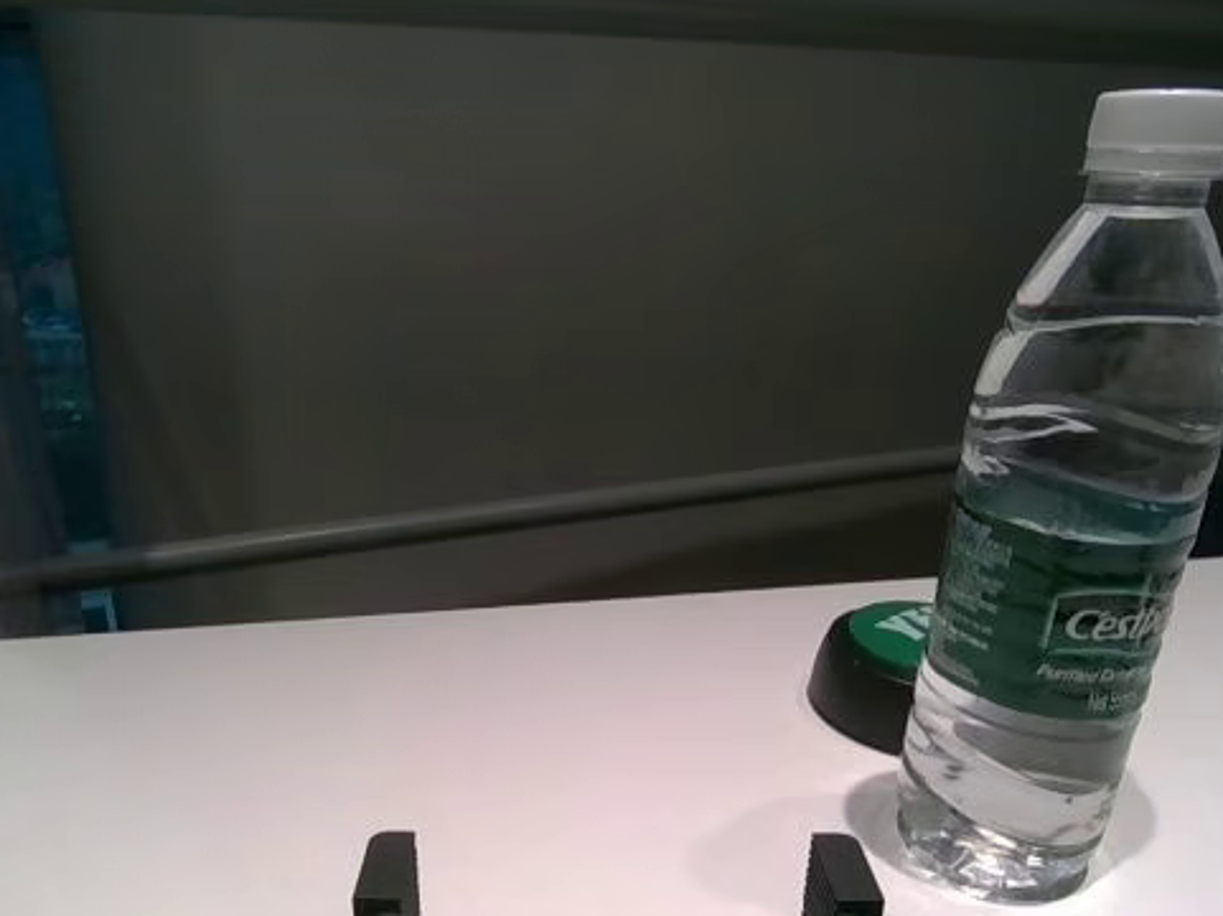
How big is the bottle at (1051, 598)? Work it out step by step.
Actual size ≈ 23.3 cm
Endpoints: (978, 895), (1179, 90)
Size in the image = √((1179 - 978)² + (895 - 90)²) = 830 px
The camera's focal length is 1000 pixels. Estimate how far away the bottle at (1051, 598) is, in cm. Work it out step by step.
Depth = focal length × actual size / size in the image = 1000 × 23.3 / 830 = 28.1 cm
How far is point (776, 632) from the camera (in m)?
0.492
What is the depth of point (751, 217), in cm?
92.1
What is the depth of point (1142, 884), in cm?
32.3
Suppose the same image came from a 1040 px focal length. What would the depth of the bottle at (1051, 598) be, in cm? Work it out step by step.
Depth = focal length × actual size / size in the image = 1040 × 23.3 / 830 = 29.2 cm
